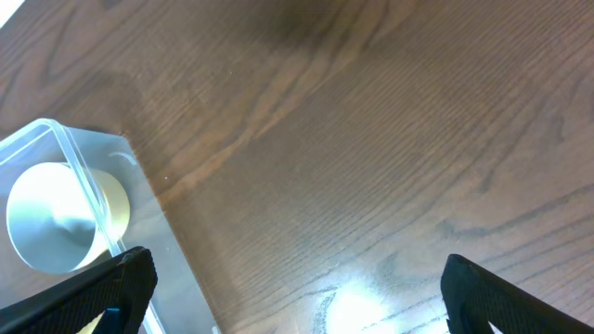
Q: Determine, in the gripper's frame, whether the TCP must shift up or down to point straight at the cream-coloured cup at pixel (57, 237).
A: down
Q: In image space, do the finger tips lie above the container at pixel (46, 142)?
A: no
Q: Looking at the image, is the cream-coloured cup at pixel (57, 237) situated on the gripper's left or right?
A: left
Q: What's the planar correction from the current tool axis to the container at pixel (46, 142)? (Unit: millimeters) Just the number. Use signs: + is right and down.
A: -254, 33
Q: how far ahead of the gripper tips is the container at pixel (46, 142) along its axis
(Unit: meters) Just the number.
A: 0.212
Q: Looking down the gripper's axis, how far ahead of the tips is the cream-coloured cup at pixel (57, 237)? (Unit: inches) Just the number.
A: 8.4
